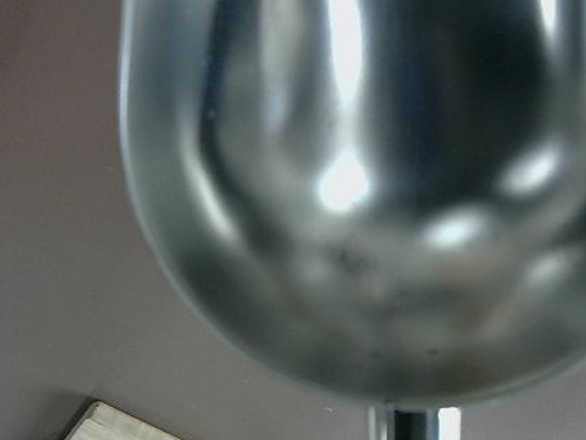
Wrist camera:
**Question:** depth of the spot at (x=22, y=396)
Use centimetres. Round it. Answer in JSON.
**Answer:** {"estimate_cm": 46}

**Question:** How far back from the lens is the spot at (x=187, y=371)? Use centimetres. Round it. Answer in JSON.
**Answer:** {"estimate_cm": 42}

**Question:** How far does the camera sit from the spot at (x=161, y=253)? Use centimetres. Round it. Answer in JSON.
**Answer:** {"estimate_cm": 12}

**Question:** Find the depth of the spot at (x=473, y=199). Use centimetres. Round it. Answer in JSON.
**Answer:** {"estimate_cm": 12}

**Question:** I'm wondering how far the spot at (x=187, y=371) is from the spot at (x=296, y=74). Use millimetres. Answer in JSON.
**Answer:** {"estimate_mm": 339}

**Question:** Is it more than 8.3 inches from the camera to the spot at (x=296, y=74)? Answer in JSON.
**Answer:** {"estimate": false}

